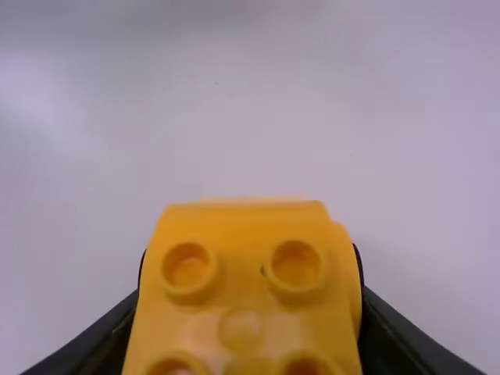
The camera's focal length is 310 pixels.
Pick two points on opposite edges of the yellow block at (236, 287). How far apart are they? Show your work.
Physical size ≈ 5.4 cm
Endpoints: (140, 287), (359, 287)
Size in the image = 359 - 140 = 219 px
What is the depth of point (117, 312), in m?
0.074
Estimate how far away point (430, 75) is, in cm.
17.4
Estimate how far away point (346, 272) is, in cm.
7.6
